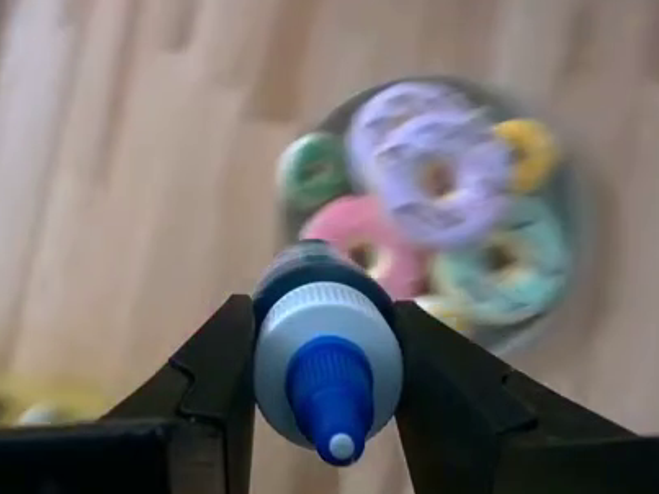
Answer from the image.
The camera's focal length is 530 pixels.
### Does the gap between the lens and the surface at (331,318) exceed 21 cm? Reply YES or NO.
NO

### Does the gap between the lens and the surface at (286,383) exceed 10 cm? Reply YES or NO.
NO

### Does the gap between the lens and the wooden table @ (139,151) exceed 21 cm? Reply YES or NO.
YES

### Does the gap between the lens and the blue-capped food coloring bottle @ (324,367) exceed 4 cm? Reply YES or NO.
YES

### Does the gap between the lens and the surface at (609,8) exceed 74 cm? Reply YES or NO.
NO

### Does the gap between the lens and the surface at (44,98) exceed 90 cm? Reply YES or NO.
NO

